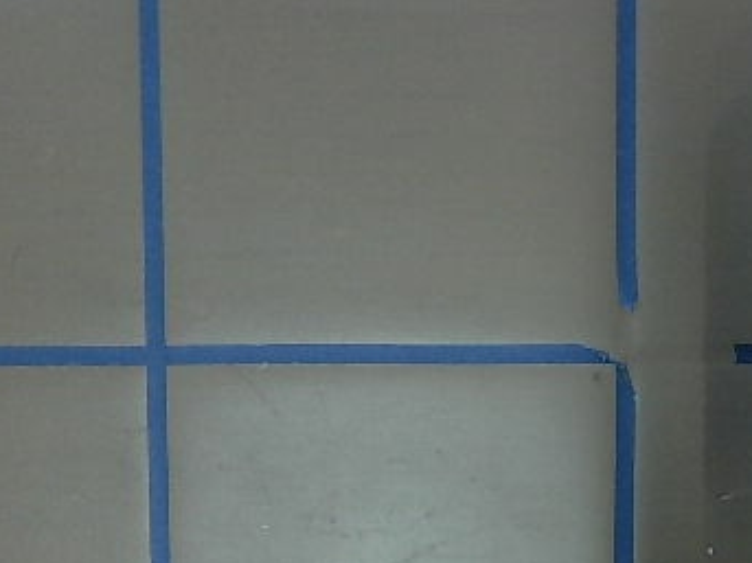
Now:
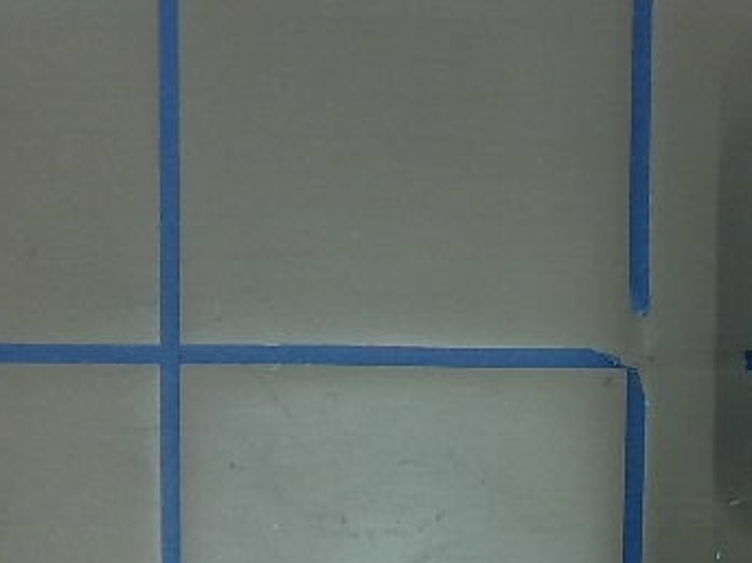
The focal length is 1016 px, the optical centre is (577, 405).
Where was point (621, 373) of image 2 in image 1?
[610, 368]
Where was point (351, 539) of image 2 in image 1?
[341, 539]
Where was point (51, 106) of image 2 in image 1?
[33, 107]
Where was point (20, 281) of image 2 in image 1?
[5, 283]
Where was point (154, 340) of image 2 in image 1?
[140, 341]
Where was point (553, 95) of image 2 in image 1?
[538, 88]
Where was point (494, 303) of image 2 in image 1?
[481, 299]
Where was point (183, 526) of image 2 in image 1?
[171, 528]
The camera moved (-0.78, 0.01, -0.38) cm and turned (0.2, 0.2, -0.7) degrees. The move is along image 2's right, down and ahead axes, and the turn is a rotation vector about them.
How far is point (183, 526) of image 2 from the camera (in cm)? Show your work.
In image 1: (171, 528)
Lens distortion: small
With the camera's turn undone = (171, 528) rotated by (-0.2, -0.2, 0.7) degrees = (165, 527)
Shift in x = 165 - 183 = -18 px
Pixels from centre = 165 - 577 = -412 px
Depth = (focal length · move right - pixels from centre · move ahead) / shift = (1016 · (-0.78) - (-412) · (-0.38)) / (-18) = (-792.48 - 156.56) / (-18) = -949.04 / (-18) = 52.7 cm
